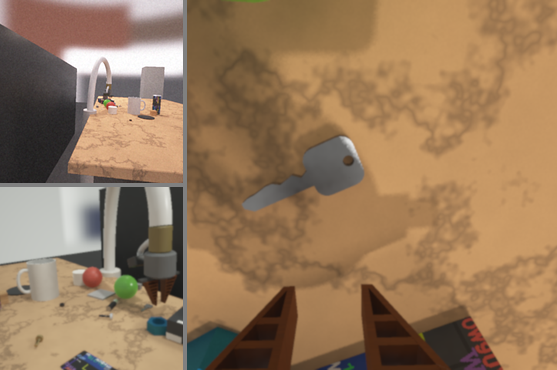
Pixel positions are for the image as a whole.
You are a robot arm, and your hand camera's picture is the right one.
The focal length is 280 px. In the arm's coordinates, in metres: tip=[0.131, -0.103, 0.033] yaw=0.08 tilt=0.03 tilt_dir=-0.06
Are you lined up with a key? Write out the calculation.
Key: at (316, 173)
Going straight down, the gripper lands at: (328, 256)
Offset right in the image ~ -0.002 m
Offset up in the image ~ 0.037 m
Image right, in the arm's axes = (cos(yaw), sin(yaw)) = (cos(0.08), sin(0.08)) = (0.997, 0.080)
Image up, in the arm's axes = (-sin(yaw), cos(yaw)) = (-0.080, 0.997)
Move = offset right * image right + offset up * image up = -0.002 * (0.997, 0.080) + 0.037 * (-0.080, 0.997) = (-0.005, 0.037) m
New position = tip + move = (0.131, -0.103) + (-0.005, 0.037) = (0.126, -0.066) m
Length of the move = sqrt((-0.005)**2 + 0.037**2) = 0.037 m
Lined up (within 0.02 m)? 0.037 >= 0.02, so no
